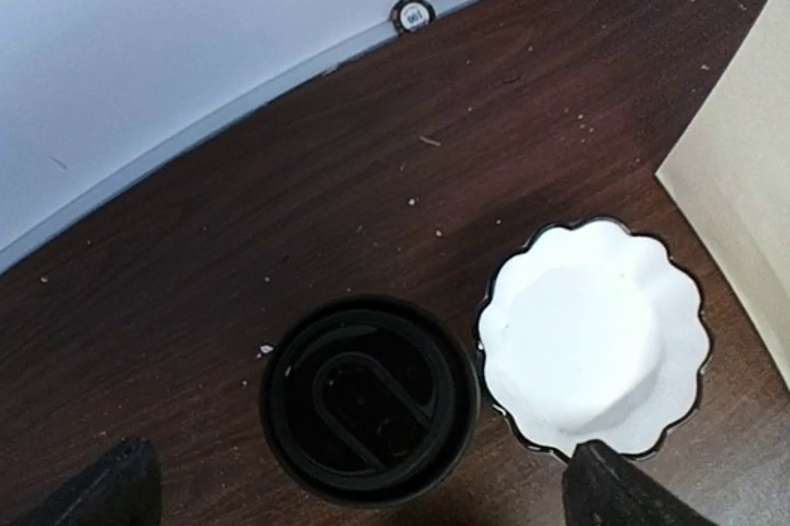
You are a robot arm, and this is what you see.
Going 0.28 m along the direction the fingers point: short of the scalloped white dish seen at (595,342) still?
no
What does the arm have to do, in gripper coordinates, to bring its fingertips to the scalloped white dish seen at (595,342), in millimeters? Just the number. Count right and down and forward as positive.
[141, 98, 158]
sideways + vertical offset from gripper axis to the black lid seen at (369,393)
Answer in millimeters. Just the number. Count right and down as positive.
[2, 50]
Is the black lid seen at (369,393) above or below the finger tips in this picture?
above
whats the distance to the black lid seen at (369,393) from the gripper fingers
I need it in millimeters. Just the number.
91
